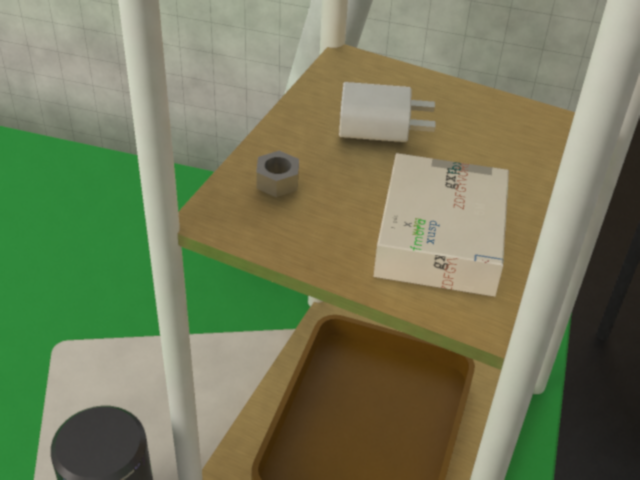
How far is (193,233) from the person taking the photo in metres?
0.544

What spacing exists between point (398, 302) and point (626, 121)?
230mm

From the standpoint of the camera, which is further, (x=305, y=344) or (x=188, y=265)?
(x=188, y=265)

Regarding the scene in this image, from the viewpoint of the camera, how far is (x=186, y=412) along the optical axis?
66.0cm

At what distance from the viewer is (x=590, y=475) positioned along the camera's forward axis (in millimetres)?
1792

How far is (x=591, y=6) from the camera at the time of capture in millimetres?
958

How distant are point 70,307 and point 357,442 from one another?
0.315 meters

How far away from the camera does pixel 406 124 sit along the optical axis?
598 millimetres

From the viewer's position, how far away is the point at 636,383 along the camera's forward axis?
195.8cm

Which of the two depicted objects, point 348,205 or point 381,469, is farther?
point 381,469

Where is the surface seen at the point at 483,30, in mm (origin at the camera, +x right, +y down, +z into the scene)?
(179, -230, 1010)

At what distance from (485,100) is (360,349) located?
0.292m

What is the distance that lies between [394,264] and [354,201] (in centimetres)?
7.1

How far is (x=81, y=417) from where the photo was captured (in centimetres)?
65.5

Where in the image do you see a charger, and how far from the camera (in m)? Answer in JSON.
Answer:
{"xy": [381, 112], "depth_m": 0.597}

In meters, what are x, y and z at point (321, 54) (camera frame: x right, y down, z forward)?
(0.001, -0.139, 0.687)

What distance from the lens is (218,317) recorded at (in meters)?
0.891

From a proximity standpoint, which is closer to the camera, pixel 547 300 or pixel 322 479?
pixel 547 300
